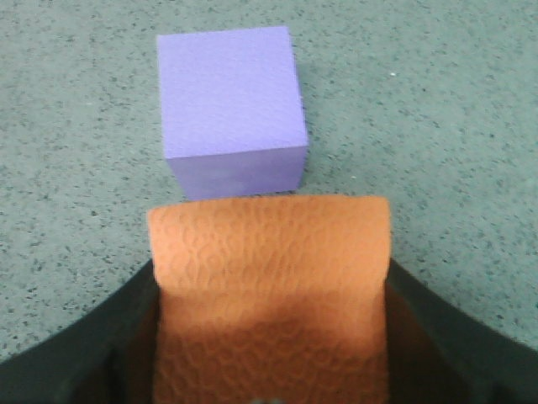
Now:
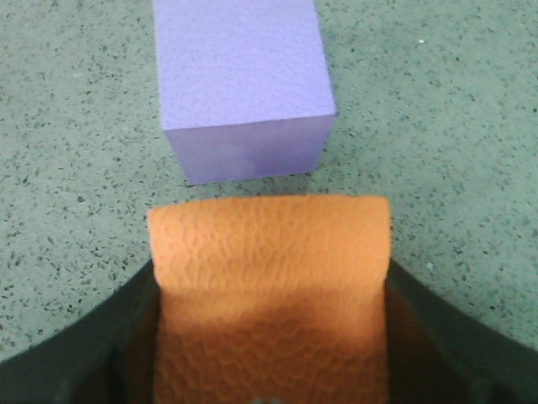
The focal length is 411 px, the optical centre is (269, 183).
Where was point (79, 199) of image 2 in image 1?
[92, 213]
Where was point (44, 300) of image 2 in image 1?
[62, 301]
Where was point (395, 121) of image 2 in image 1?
[368, 145]
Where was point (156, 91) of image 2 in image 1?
[159, 118]
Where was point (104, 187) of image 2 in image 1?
[114, 202]
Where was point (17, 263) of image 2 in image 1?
[39, 269]
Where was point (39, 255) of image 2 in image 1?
[58, 261]
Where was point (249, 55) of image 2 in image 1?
[237, 95]
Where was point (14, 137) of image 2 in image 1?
[35, 159]
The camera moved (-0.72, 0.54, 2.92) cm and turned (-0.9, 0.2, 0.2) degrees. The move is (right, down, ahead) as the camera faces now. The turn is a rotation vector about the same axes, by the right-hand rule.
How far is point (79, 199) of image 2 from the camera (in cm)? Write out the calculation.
Same point in image 1: (92, 213)
Lens distortion: small
With the camera's turn undone = (92, 213) rotated by (0.9, -0.2, -0.2) degrees = (91, 207)
Shift in x = 91 − 79 = 12 px
Pixels from centre = 91 − 269 = -178 px
Depth = (focal length × move right − pixels from centre × move ahead) ÷ shift = (411 × (-0.72) − (-178) × 2.92) ÷ 12 = (-295.92 − (-519.76)) ÷ 12 = 223.84 ÷ 12 = 18.7 cm
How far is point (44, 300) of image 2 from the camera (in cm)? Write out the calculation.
Same point in image 1: (62, 301)
Lens distortion: small
With the camera's turn undone = (62, 301) rotated by (0.9, -0.2, -0.2) degrees = (62, 295)
Shift in x = 62 − 44 = 18 px
Pixels from centre = 62 − 269 = -207 px
Depth = (focal length × move right − pixels from centre × move ahead) ÷ shift = (411 × (-0.72) − (-207) × 2.92) ÷ 18 = (-295.92 − (-604.44)) ÷ 18 = 308.52 ÷ 18 = 17.1 cm
